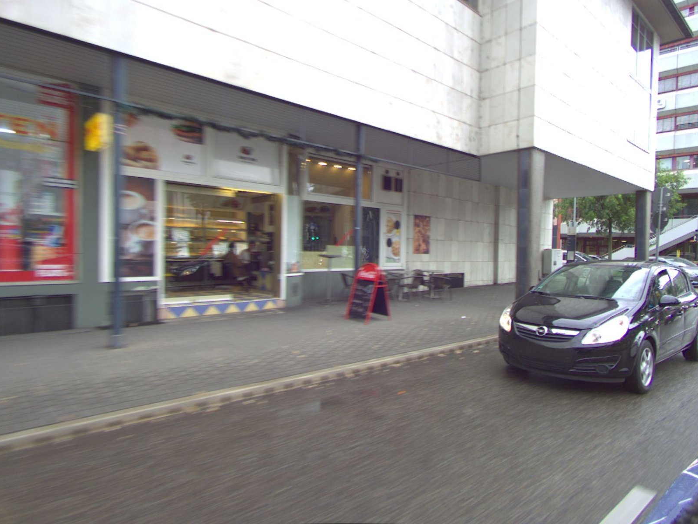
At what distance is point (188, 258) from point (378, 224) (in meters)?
5.25

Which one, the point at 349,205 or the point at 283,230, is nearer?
the point at 283,230

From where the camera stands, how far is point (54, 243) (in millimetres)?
6623

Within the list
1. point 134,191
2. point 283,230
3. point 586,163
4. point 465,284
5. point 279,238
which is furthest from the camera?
point 465,284

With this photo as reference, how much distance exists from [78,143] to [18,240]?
1656mm

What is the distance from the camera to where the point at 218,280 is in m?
12.1

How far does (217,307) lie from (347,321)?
2.54 metres

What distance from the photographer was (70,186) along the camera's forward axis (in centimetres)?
672

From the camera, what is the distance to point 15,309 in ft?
21.3

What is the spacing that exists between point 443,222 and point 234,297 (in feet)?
26.3

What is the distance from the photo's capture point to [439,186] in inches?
563

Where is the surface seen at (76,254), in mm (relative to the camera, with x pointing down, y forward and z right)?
(-108, 6821, -4279)

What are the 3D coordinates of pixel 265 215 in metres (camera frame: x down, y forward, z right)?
(-1.12, 10.83, -2.08)

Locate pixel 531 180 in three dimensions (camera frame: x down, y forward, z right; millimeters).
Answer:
(-1888, 10420, 4394)

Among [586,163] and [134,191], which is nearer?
[134,191]

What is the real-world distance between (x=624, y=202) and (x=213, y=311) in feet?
97.6

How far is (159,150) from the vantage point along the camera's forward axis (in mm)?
7620

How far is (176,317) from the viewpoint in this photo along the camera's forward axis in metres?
7.80

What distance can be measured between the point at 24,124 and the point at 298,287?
559 cm

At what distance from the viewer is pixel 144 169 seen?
745 centimetres

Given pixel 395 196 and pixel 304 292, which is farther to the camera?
pixel 395 196

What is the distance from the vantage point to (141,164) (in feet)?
24.3

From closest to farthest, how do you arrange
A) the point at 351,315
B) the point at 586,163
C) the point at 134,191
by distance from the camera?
the point at 134,191 < the point at 351,315 < the point at 586,163
